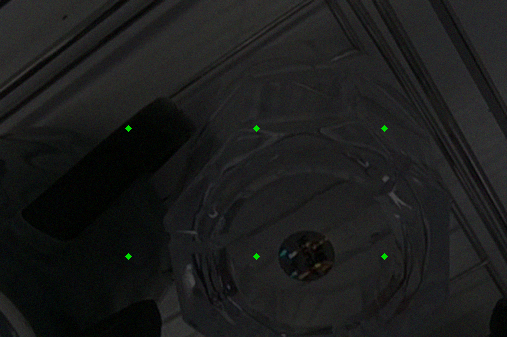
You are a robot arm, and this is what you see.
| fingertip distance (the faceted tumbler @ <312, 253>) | 0.023 metres. |
